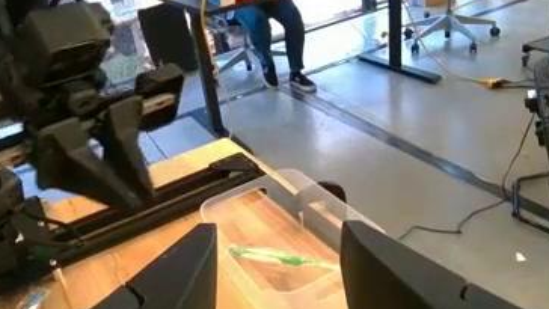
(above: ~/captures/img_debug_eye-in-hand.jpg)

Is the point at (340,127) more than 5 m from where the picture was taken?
Nope.
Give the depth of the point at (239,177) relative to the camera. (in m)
0.8 m.
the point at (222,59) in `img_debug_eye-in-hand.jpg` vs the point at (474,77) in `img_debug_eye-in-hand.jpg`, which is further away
The point at (222,59) in `img_debug_eye-in-hand.jpg`.
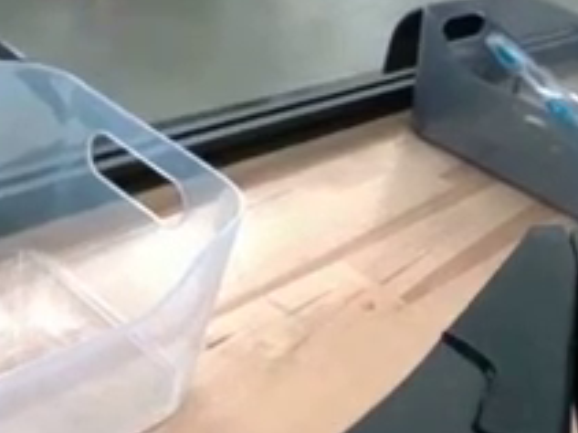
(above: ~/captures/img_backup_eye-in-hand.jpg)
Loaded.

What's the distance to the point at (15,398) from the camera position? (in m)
0.3 m.
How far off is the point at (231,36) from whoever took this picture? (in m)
3.1 m.
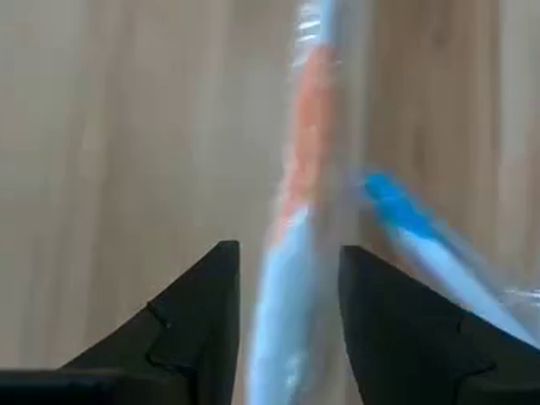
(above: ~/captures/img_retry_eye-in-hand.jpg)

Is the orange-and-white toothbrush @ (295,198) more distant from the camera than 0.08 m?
Yep.
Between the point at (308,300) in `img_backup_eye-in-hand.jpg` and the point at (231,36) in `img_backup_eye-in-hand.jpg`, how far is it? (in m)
2.8 m.
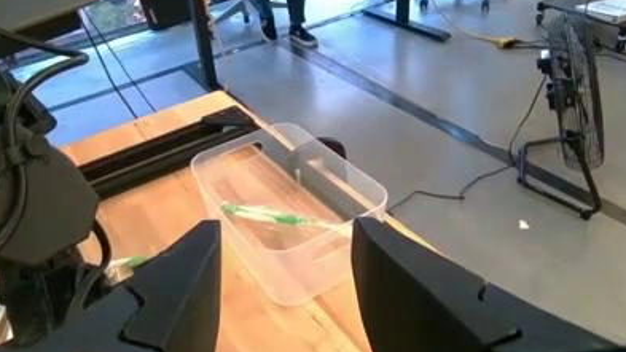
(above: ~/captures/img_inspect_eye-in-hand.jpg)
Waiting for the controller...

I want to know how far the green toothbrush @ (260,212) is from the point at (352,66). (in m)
2.5 m.
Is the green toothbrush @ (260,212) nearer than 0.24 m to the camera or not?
Nope.
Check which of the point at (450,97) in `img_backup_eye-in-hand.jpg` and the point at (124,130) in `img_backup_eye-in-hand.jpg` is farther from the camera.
The point at (450,97) in `img_backup_eye-in-hand.jpg`.
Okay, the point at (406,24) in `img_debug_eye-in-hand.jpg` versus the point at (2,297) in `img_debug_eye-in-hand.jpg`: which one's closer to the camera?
The point at (2,297) in `img_debug_eye-in-hand.jpg`.
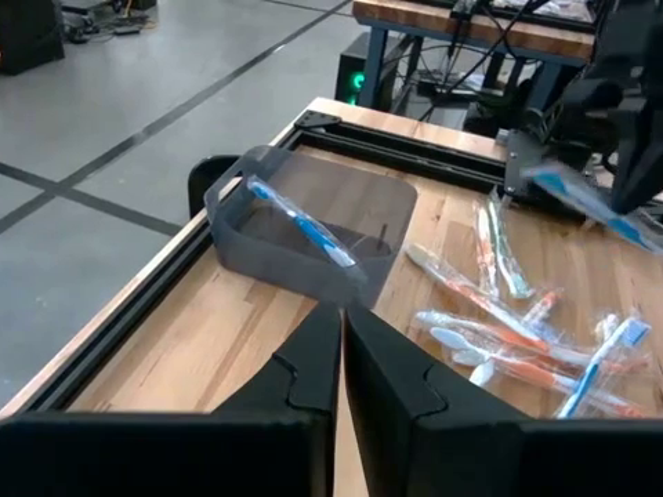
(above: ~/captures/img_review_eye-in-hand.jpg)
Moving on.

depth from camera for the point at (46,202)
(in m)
1.9 m.
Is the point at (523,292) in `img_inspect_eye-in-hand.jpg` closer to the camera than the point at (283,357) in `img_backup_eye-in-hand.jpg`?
Nope.
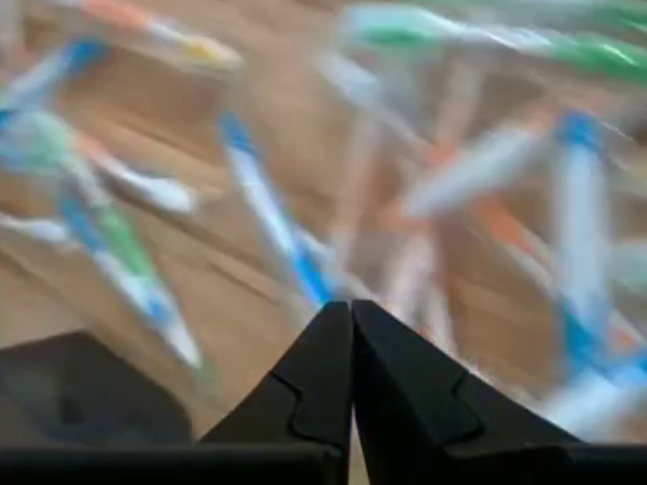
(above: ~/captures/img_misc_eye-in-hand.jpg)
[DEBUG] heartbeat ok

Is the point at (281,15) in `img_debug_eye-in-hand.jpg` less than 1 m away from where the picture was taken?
Nope.
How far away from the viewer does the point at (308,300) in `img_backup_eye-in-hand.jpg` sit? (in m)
0.4 m.
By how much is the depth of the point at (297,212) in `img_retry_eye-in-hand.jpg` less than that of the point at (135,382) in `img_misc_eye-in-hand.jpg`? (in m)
0.2 m.
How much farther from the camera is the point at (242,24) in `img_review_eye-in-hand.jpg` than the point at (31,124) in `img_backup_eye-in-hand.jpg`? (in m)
3.8 m.
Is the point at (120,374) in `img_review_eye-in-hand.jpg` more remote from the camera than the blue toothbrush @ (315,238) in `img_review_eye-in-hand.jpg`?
Nope.
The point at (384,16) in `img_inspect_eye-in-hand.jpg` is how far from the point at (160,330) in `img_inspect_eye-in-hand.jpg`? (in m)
3.6 m.
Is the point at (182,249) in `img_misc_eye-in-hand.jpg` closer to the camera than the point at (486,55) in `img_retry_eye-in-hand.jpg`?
Nope.
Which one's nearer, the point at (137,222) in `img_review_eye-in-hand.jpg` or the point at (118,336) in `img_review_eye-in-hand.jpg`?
The point at (118,336) in `img_review_eye-in-hand.jpg`.
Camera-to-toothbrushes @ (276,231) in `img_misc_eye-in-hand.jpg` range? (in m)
0.3 m.
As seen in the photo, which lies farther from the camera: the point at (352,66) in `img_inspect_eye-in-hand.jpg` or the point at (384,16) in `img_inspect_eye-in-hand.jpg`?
The point at (384,16) in `img_inspect_eye-in-hand.jpg`.
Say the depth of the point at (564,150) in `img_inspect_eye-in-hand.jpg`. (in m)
1.9 m.
